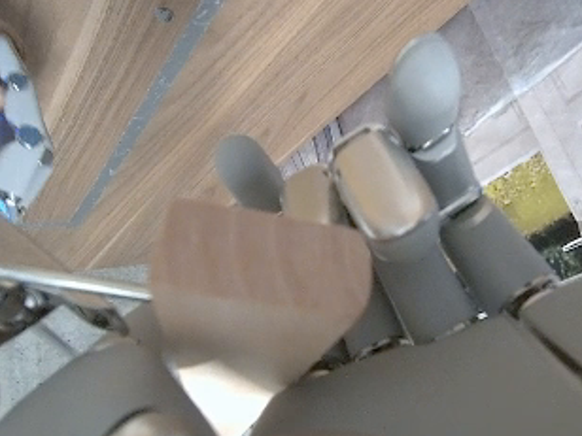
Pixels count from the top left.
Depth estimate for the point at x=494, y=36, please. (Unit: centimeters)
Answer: It's 45.1cm away.
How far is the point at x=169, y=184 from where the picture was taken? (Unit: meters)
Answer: The camera is 0.652m from the point at x=169, y=184.
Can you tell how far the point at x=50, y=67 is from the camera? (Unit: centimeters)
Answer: Somewhere near 38.8cm.
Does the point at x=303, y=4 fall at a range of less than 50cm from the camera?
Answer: Yes.
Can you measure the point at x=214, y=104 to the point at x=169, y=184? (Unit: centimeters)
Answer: Around 18.9cm.
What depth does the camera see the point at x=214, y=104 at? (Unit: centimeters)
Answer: About 50.5cm from the camera.
